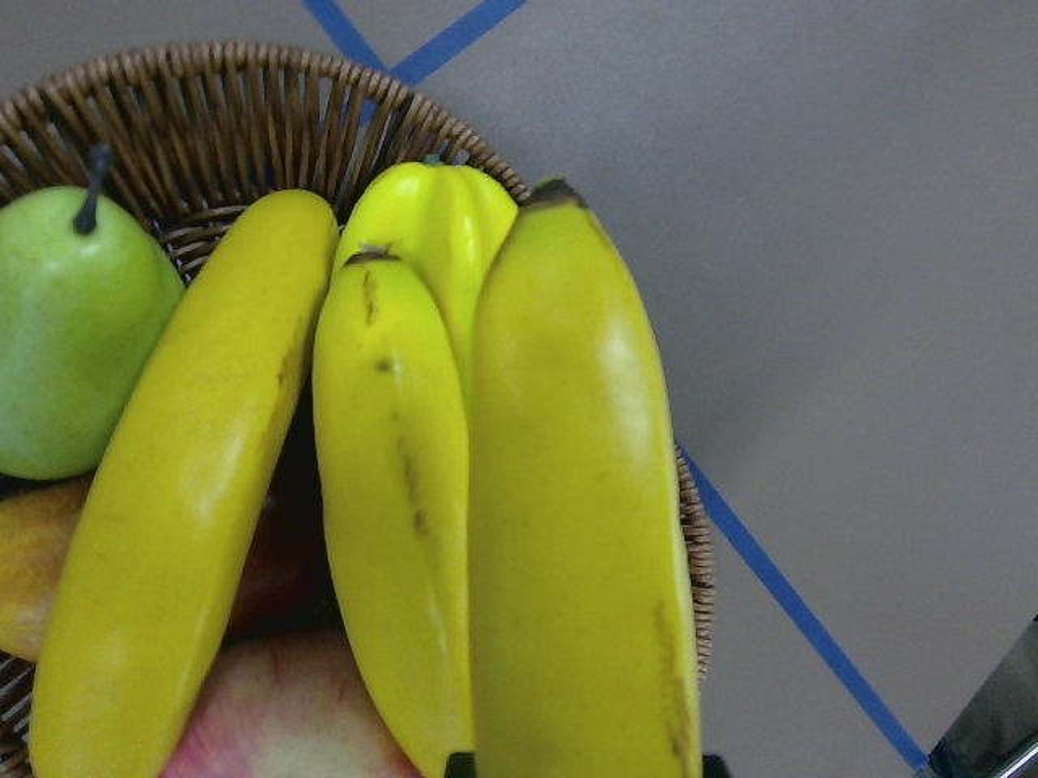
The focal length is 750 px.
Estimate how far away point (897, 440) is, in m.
0.37
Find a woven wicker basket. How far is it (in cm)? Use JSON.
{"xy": [214, 125], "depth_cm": 24.6}
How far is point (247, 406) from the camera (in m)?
0.18
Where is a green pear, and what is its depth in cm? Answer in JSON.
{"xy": [91, 290], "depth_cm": 18.1}
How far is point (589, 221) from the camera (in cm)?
14.6
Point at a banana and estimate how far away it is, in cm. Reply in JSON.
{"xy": [167, 522], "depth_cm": 16.9}
